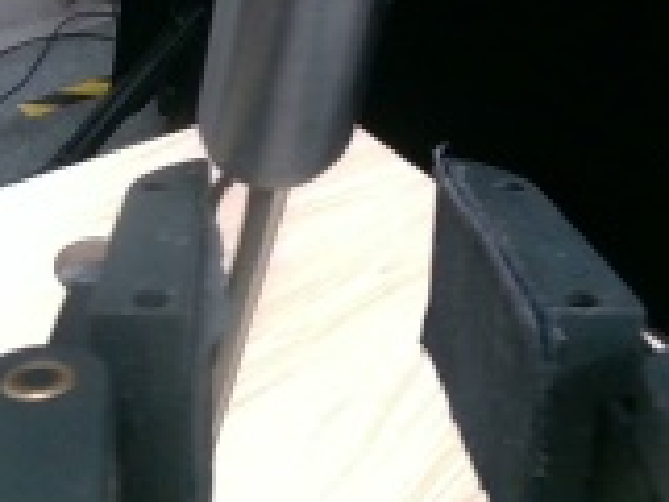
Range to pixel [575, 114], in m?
1.230
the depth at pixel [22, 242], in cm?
47.6
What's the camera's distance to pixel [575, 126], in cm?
123.8
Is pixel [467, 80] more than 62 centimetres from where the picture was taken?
yes
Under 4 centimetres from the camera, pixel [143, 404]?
no
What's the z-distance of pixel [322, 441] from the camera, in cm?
43.5
